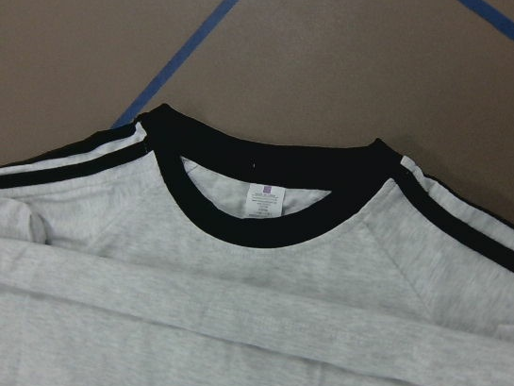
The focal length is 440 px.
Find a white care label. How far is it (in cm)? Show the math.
Pixel: (265, 198)
Edges: (246, 199), (281, 204)
Size in the image = √((281 - 246)² + (204 - 199)²) = 35 px
True size ≈ 2.5 cm
Depth = focal length × true size / size in the image = 440 × 2.5 / 35 = 31.4 cm
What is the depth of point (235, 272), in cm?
29.7
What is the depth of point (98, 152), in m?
0.331
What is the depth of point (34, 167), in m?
0.345
